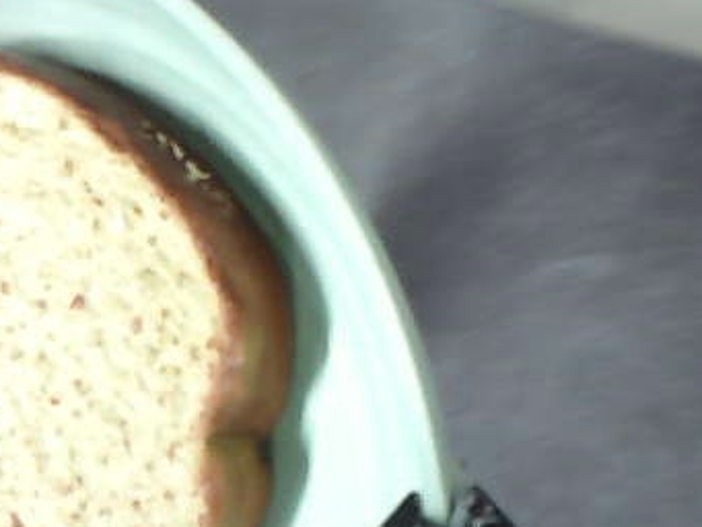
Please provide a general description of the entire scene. The photo is a close view of bread on a light green dish, which fills the left part of the frame. The dish rests on a dark grey surface, and a lighter area is visible in the upper right corner. Dark gripper tips appear at the bottom edge near the rim of the dish.
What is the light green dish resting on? A dark grey surface.
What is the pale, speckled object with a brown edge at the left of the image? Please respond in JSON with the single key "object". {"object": "bread"}
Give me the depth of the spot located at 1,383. Roughly 17.6 cm from the viewpoint.
